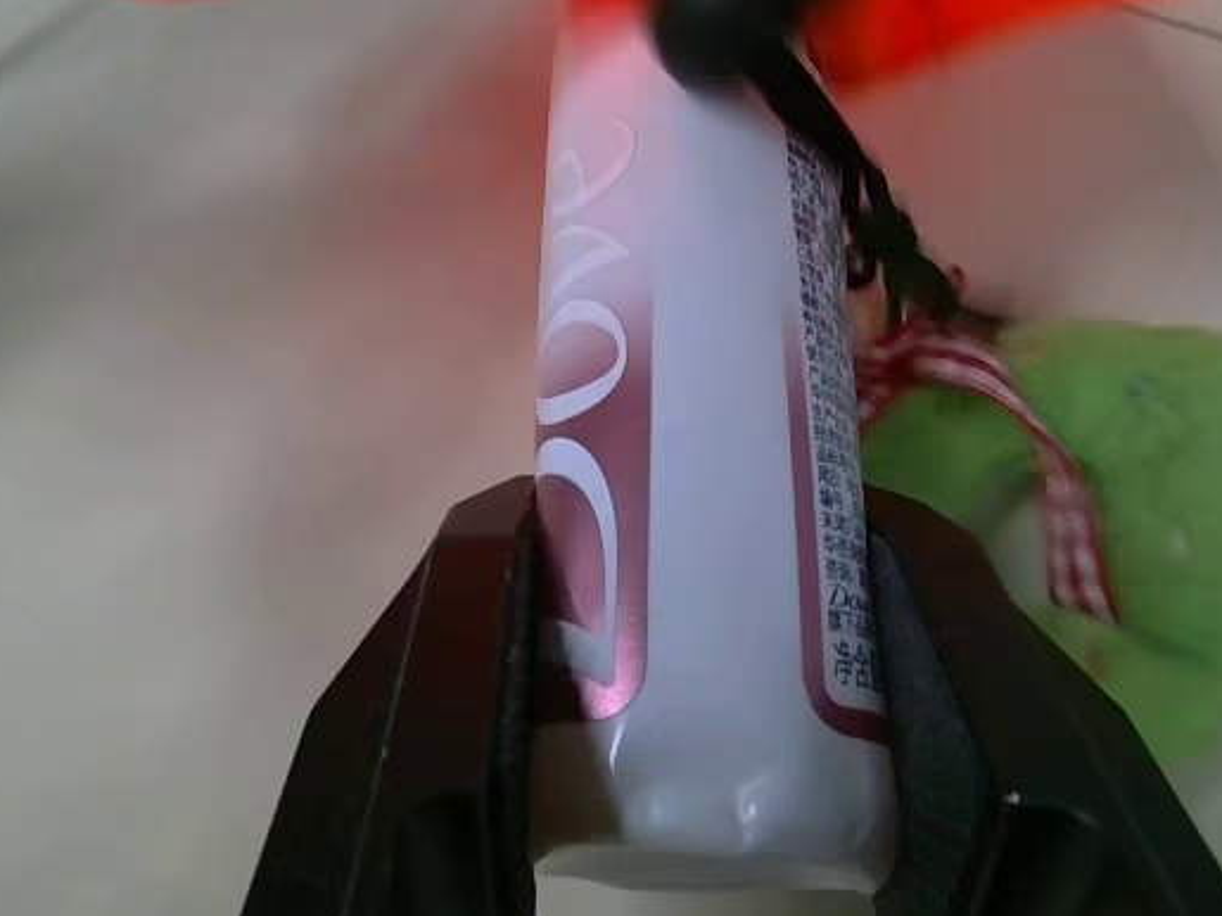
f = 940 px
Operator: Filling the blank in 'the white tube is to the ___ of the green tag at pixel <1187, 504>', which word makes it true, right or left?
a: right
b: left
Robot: b: left
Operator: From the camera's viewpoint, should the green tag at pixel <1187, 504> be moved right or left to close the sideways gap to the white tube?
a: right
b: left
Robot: b: left
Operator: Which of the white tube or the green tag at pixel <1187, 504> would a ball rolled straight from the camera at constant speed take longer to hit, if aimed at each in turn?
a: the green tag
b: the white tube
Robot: a: the green tag
